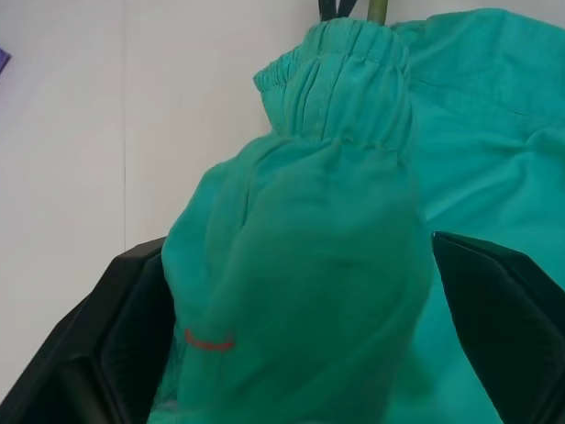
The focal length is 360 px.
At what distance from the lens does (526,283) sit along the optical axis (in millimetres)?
69

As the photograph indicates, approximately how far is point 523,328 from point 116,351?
0.074 m

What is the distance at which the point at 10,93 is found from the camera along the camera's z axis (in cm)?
46.3

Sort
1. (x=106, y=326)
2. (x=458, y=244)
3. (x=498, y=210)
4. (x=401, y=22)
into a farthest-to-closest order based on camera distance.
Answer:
(x=401, y=22), (x=498, y=210), (x=458, y=244), (x=106, y=326)

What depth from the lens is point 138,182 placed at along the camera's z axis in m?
0.316

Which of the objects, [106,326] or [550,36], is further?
[550,36]

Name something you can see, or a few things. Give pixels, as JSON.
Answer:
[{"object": "shorts", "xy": [298, 220]}]

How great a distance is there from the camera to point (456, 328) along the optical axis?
0.288ft

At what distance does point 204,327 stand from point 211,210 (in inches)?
1.06

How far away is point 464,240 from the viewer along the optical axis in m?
0.088

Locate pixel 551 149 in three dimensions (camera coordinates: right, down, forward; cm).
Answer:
(15.1, -3.5, 20.1)

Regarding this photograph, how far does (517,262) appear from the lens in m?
0.074

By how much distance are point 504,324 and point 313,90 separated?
7.4cm

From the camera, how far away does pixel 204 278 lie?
0.077m

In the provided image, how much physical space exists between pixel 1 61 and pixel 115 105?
0.863 feet

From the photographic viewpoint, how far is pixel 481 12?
0.768ft

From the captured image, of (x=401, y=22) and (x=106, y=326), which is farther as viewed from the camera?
(x=401, y=22)

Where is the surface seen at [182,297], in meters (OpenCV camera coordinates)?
(-0.021, 0.018, 0.074)
